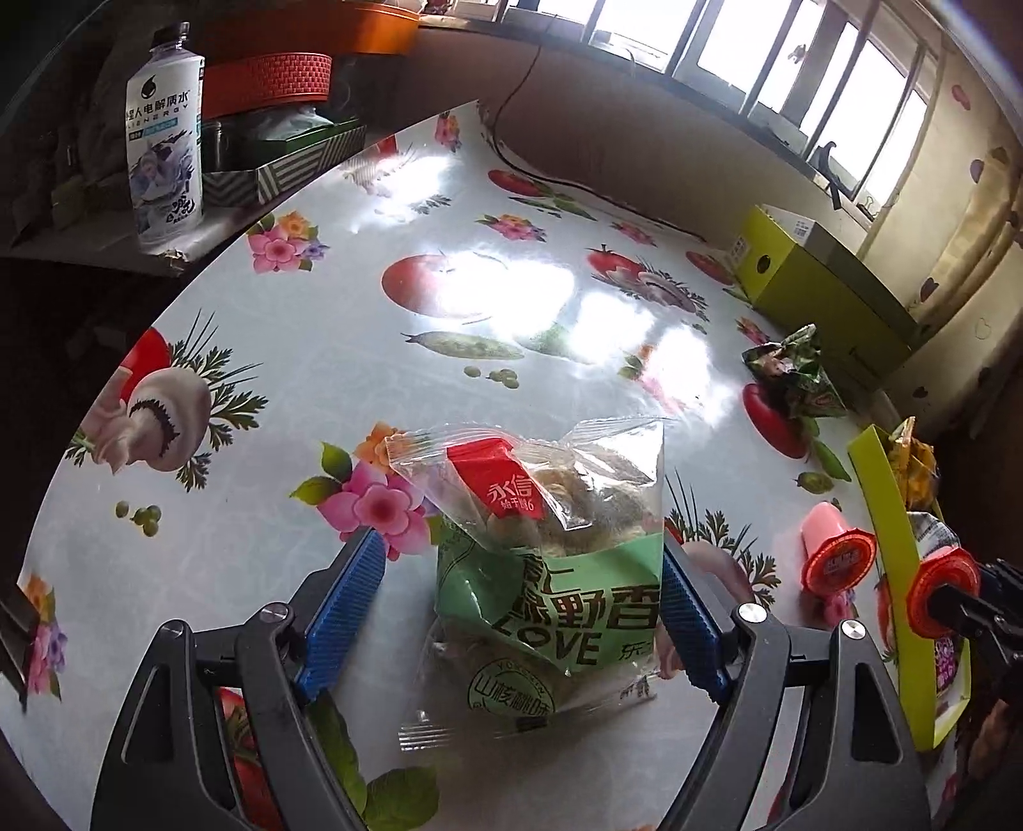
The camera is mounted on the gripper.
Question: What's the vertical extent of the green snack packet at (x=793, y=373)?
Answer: 4.7 cm.

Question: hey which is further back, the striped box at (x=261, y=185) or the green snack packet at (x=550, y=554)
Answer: The striped box.

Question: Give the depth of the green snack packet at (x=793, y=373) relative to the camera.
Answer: 23.4 cm.

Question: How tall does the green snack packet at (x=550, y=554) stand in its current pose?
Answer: 5.4 cm.

